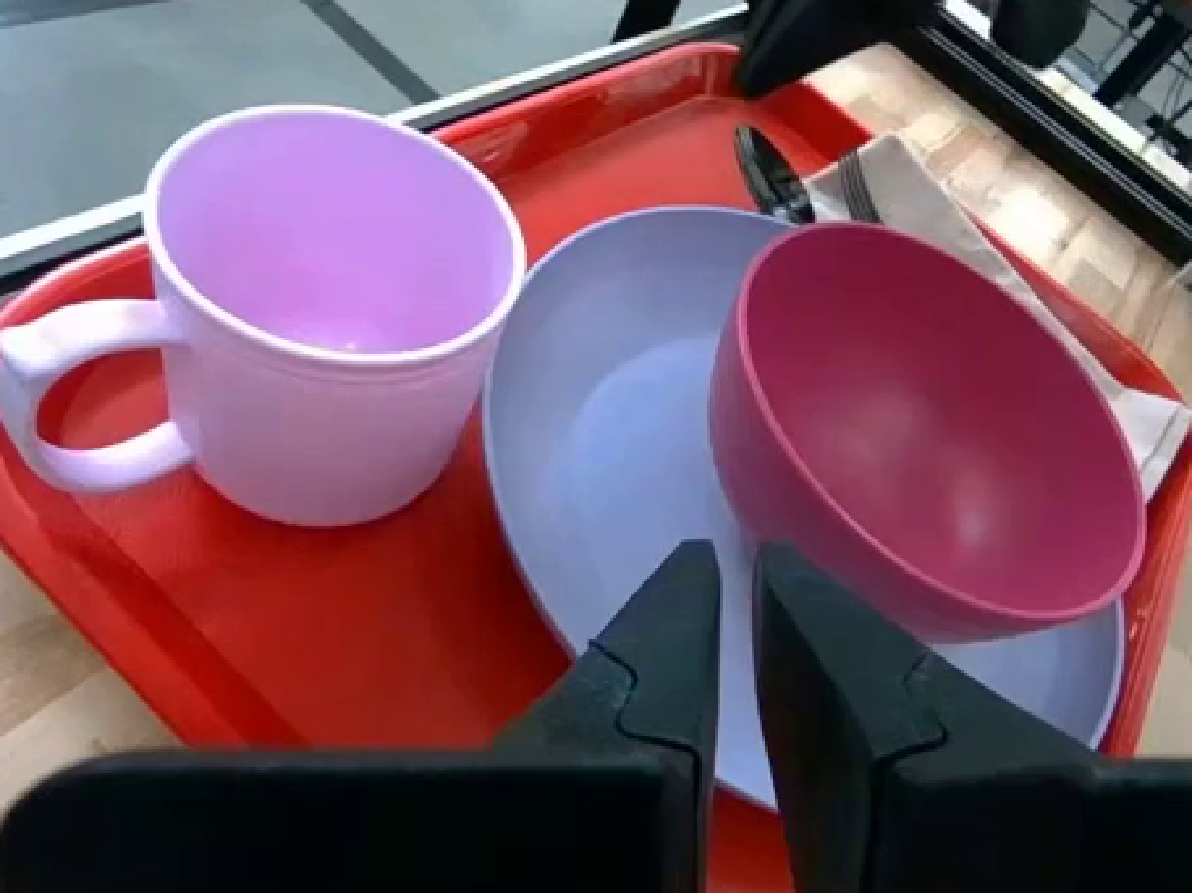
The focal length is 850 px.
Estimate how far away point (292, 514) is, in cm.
23.9
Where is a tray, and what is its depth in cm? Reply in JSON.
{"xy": [354, 637], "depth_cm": 24.3}
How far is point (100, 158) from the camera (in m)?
1.349
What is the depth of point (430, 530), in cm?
27.0
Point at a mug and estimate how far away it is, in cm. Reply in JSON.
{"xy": [336, 250], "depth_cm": 25.2}
